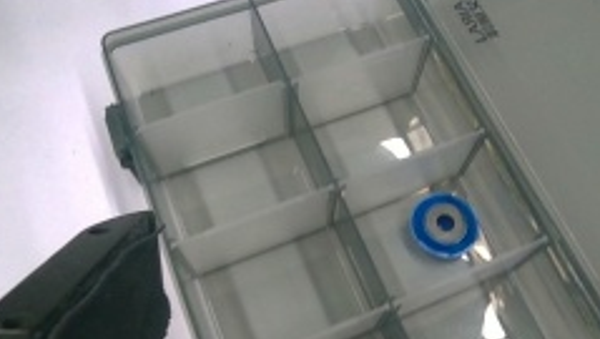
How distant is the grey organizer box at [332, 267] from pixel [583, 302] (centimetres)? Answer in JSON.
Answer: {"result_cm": 9.7}
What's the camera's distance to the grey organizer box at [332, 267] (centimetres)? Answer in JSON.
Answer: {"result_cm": 22.8}
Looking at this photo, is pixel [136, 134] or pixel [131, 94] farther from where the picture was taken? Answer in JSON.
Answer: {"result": "pixel [131, 94]"}
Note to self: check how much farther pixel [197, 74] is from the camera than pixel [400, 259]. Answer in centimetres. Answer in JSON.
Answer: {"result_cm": 4.1}
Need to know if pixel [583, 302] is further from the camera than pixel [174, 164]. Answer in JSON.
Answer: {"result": false}
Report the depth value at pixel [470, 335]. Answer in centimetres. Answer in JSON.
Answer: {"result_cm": 21.4}
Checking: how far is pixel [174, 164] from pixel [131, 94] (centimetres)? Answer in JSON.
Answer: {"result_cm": 4.2}
